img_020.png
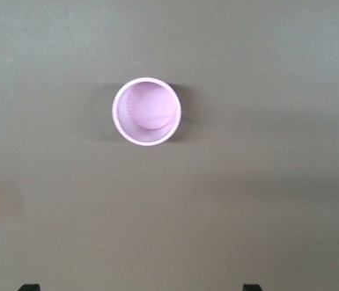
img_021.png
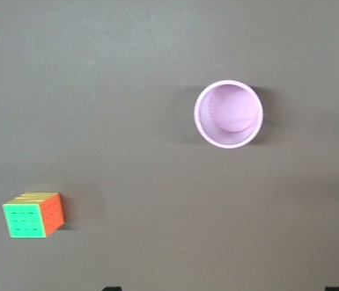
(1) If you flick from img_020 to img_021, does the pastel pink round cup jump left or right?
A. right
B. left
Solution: A.
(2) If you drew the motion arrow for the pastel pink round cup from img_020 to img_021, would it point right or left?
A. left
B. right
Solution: B.
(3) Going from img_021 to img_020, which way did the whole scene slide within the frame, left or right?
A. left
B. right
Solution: A.
